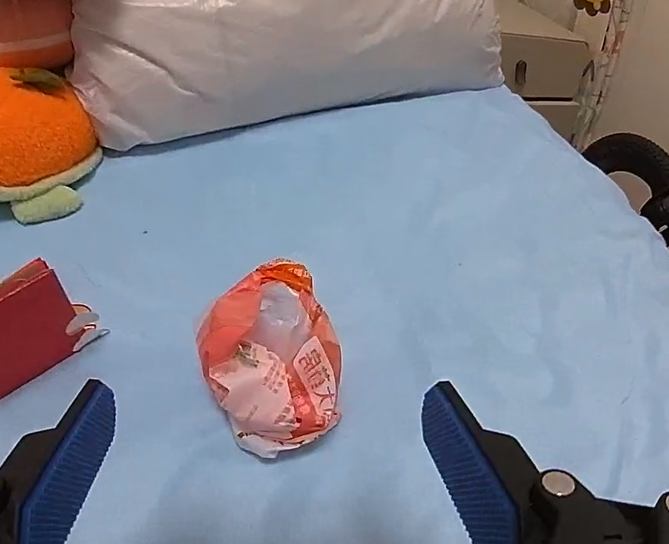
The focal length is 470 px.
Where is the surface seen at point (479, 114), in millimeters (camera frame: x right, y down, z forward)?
(171, -179, 507)

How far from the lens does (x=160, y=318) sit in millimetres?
289

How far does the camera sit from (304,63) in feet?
1.330

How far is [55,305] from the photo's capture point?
0.224 m

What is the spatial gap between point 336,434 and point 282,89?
311 mm

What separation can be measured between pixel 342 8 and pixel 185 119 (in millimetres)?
179

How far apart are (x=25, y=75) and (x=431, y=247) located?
1.209 feet

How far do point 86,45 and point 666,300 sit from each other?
21.96 inches

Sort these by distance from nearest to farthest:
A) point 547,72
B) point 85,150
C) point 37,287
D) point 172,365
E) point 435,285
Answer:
point 37,287 < point 172,365 < point 435,285 < point 85,150 < point 547,72

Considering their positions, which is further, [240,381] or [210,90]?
[210,90]

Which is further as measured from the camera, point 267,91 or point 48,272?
point 267,91

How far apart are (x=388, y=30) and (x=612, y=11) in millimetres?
817

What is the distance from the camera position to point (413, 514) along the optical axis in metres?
0.223

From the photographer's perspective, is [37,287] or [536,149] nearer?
[37,287]

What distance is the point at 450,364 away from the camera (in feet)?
0.943

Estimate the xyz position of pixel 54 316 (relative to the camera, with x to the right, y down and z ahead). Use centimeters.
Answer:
(-15.5, 2.6, 22.9)

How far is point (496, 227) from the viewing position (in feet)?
1.236

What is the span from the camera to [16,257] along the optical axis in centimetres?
30.8

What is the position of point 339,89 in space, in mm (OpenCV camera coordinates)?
(9, -181, 446)

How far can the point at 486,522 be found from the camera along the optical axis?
0.081 metres

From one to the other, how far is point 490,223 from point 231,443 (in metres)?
0.268

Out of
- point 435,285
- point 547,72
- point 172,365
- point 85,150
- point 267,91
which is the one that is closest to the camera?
point 172,365

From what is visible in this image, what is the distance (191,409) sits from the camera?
0.251 m
